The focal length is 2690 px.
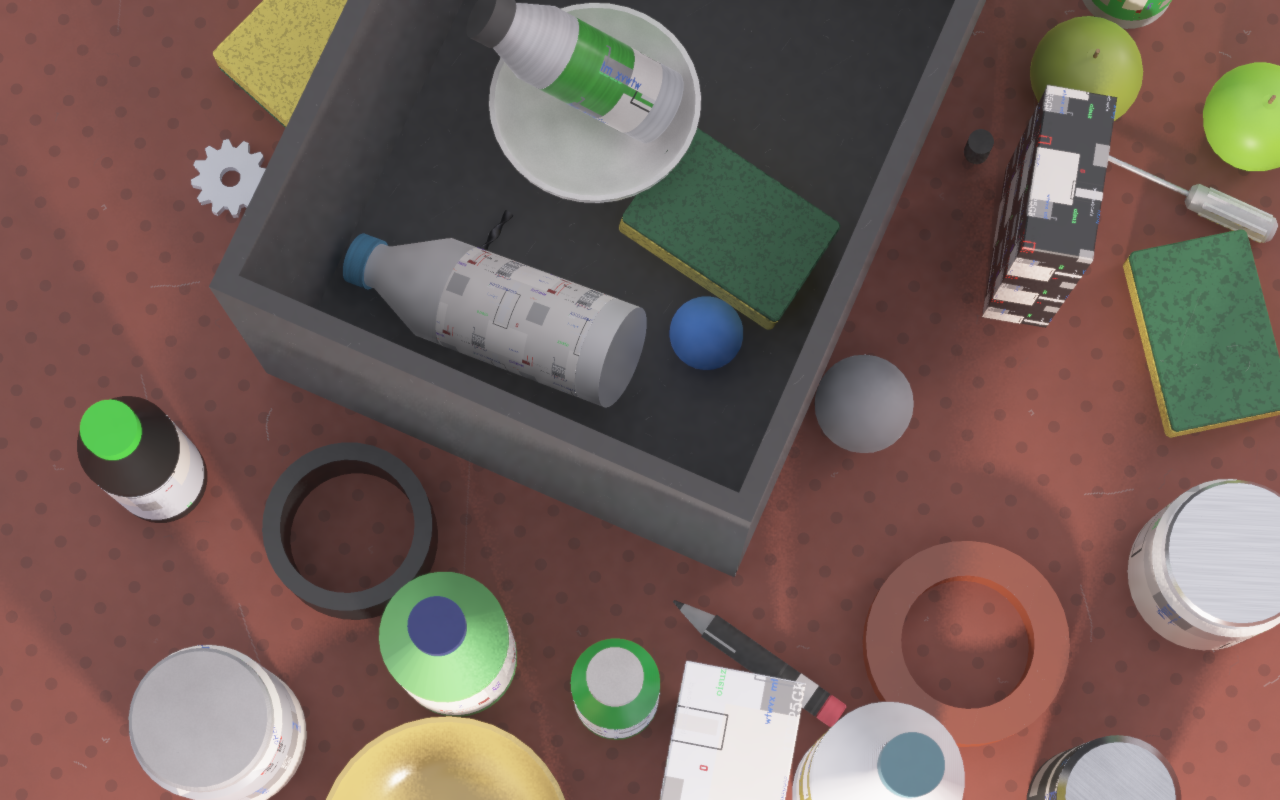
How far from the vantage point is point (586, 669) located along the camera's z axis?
1.433m

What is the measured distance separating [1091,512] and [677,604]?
24.8 cm

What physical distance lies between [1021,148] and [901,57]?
0.408ft

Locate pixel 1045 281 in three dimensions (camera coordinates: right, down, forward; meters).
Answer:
(0.224, -0.065, 1.486)

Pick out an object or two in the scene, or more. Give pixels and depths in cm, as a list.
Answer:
- marker (762, 661): 153.6 cm
- bottle (580, 65): 149.1 cm

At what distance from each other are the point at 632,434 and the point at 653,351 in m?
0.051

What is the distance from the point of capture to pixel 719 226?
153.8 centimetres

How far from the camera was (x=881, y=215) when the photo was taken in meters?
1.375

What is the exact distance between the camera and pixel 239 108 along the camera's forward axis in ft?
5.295

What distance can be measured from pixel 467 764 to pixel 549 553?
0.131 meters

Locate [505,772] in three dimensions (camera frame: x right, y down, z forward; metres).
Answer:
(-0.076, 0.211, 1.527)

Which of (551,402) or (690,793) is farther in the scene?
(551,402)

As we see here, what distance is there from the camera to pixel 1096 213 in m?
1.431

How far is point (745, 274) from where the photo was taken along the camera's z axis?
153.5 centimetres

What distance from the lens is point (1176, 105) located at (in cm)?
161.6

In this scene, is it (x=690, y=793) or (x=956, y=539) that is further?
(x=956, y=539)

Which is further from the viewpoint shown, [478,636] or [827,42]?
[827,42]

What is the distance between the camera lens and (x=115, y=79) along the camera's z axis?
5.306 feet
